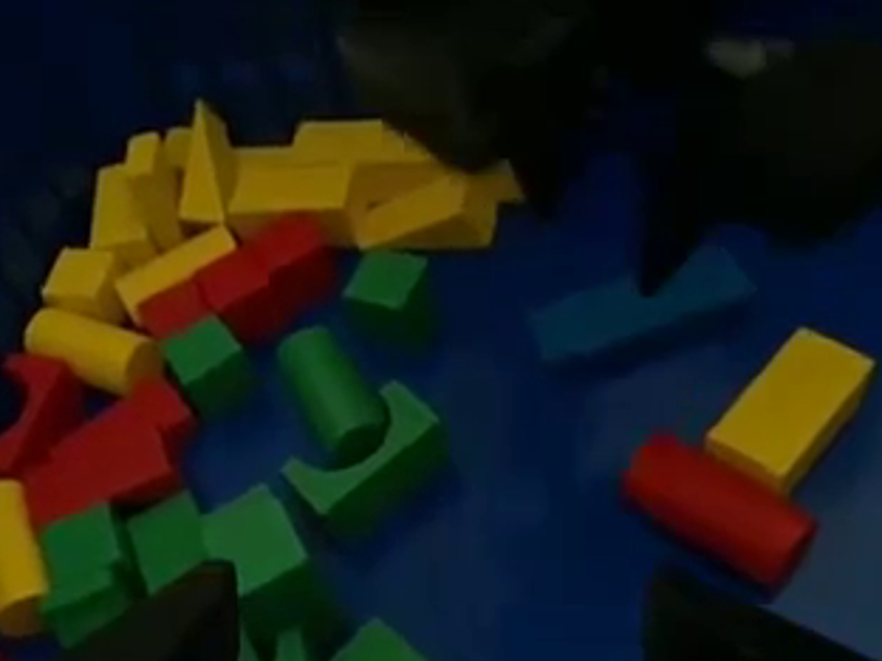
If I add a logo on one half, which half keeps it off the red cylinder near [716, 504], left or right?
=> Left
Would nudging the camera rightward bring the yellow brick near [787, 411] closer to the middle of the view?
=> Yes
